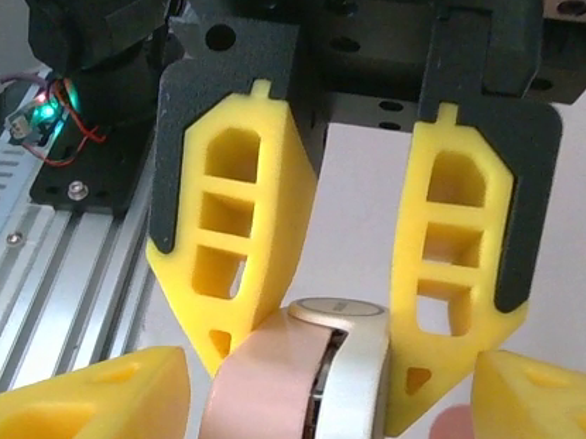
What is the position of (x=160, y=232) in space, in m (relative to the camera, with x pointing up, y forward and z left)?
(-0.002, 0.112, 0.026)

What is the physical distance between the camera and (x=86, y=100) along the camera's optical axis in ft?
1.321

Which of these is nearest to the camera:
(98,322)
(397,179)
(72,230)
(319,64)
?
(319,64)

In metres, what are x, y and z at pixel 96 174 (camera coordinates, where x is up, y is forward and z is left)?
(0.032, 0.400, 0.139)

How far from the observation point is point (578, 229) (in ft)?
1.295

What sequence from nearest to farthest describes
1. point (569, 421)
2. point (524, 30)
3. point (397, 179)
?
point (569, 421) → point (524, 30) → point (397, 179)

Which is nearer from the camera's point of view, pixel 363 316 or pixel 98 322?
pixel 363 316

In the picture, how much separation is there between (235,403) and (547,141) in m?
0.069

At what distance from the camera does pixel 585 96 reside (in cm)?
48.1

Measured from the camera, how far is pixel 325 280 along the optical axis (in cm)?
36.8

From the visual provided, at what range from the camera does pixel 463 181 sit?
0.339ft

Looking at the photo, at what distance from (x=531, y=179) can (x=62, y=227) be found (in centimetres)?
35.3

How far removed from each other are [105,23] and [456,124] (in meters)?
0.298

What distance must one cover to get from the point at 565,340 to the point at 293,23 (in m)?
0.311

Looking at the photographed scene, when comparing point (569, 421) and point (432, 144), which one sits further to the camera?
point (432, 144)

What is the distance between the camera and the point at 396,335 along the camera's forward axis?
10.6 centimetres

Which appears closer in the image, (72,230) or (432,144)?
(432,144)

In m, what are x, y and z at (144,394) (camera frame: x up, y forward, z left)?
(-0.023, 0.077, 0.020)

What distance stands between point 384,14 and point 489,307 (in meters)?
0.059

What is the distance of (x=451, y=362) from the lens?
4.12 inches

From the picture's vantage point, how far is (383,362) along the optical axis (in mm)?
94

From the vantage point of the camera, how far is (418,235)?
10.2cm
